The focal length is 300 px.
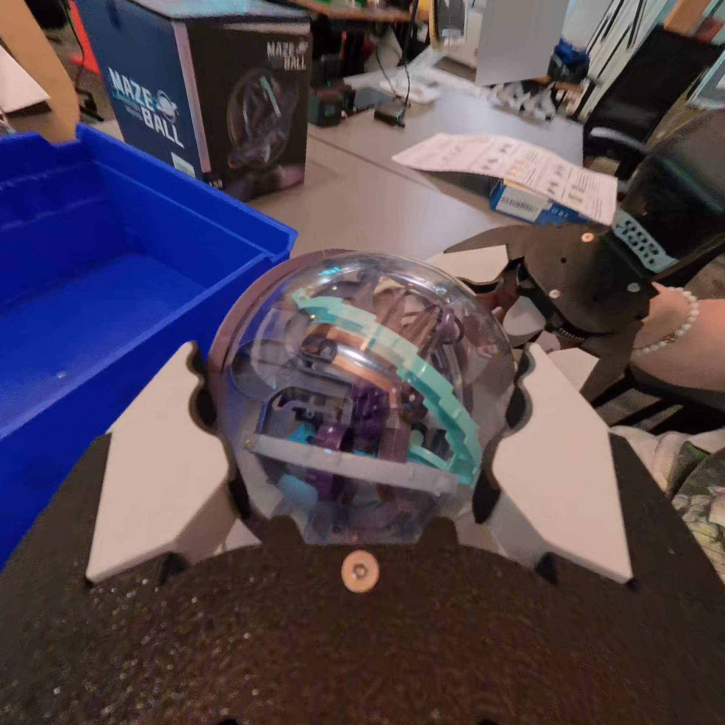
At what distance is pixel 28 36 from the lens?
229 millimetres

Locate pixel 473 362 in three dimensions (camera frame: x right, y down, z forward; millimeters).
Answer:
(45, 0, 124)

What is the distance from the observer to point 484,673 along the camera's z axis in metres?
0.040

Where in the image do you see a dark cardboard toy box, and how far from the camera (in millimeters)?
(211, 97), 305 millimeters

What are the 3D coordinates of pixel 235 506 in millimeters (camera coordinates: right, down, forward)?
(-29, 33, 71)

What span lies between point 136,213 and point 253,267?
7.17 inches

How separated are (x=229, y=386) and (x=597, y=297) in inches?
8.23

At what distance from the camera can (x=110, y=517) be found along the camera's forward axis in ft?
0.201

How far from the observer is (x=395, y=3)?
3172mm

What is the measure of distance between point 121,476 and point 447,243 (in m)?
0.474

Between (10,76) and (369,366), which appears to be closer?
(369,366)

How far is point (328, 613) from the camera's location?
1.78 inches

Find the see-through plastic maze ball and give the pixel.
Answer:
(361,396)

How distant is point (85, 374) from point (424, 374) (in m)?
0.140

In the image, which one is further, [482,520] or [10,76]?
[10,76]

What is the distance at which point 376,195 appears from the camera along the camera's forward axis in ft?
1.652

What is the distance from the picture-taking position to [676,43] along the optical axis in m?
1.843

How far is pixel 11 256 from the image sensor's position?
9.46 inches

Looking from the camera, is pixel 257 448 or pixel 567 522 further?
pixel 257 448

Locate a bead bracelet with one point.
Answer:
(693,310)

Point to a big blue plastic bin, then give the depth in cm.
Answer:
(97, 298), 26.9 cm
